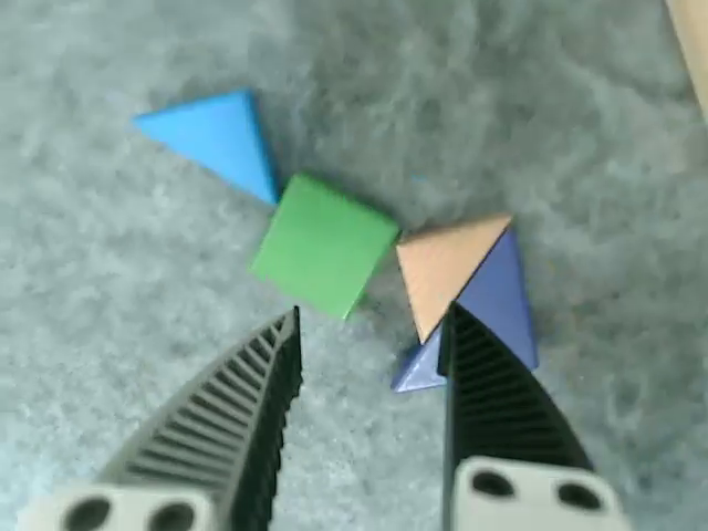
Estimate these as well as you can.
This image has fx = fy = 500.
If a robot misplaced the green square onto the tan triangle near x=448, y=267's location, which direction in the image fixes it, left or right?
Answer: left
Sliding the light blue triangle near x=216, y=133 straight sideways in the image until it meets the green square, which direction would it travel: right or left?
Answer: right
With x counting up from the image's left edge, would assigning the light blue triangle near x=216, y=133's x to the dark blue triangle near x=500, y=309 by mistake give an x that is too large or too small?
Answer: too small
Which way must the camera pan, left or right, for the dark blue triangle near x=500, y=309 to leave the frame without ever passing the middle?
Answer: left
